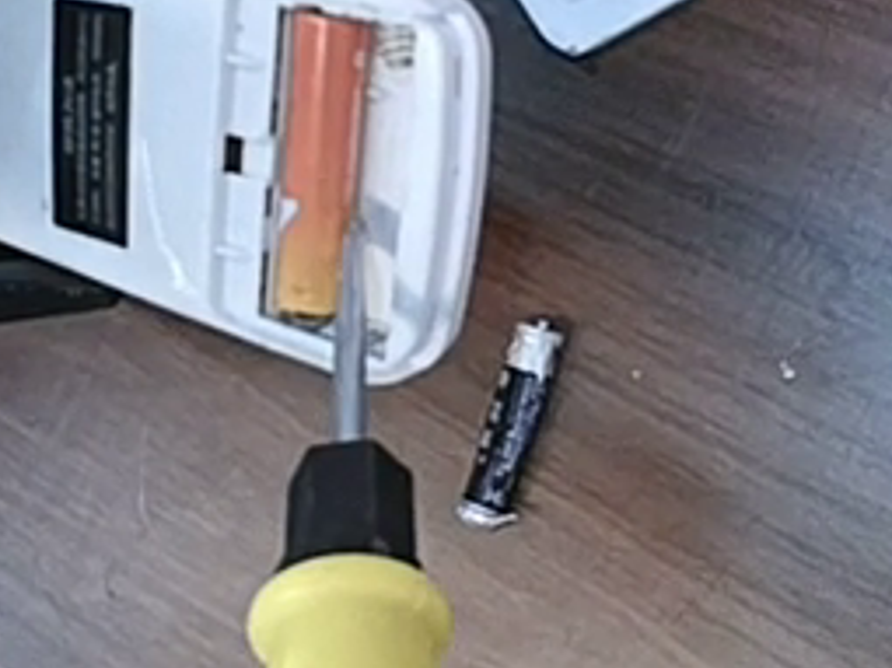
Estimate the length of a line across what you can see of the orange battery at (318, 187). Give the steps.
Real span ≈ 4.3 cm
Opposite edges: (311, 324), (329, 16)
Span in pixels = √((329 - 311)² + (324 - 16)²) = 309 px
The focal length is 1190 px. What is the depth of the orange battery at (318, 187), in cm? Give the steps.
Distance from the camera = focal length × real span / span in pixels = 1190 × 4.3 / 309 = 16.6 cm
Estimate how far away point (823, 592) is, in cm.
20.6
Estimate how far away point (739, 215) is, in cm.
22.9
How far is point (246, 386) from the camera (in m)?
0.261
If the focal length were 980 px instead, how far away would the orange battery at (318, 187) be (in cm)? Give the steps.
Distance from the camera = focal length × real span / span in pixels = 980 × 4.3 / 309 = 13.6 cm
